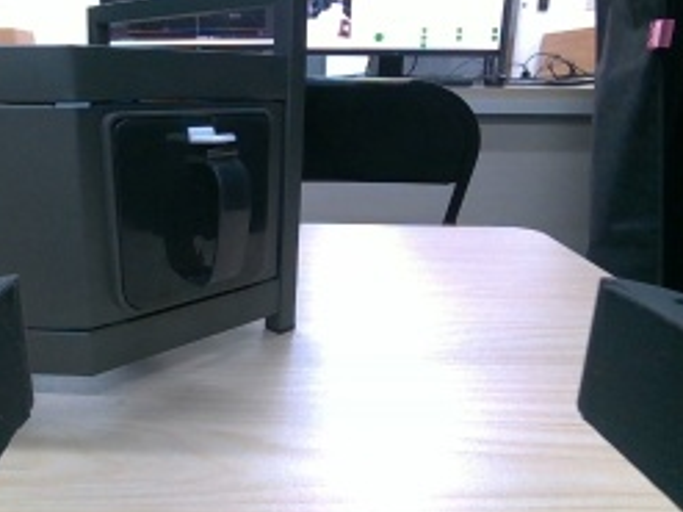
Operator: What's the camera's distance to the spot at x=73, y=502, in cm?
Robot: Roughly 15 cm.
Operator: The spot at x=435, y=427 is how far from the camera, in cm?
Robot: Roughly 20 cm.
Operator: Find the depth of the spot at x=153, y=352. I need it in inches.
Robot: Roughly 8 in.
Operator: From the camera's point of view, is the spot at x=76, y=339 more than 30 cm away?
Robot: Nope.
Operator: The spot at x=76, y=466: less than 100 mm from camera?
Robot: Nope.
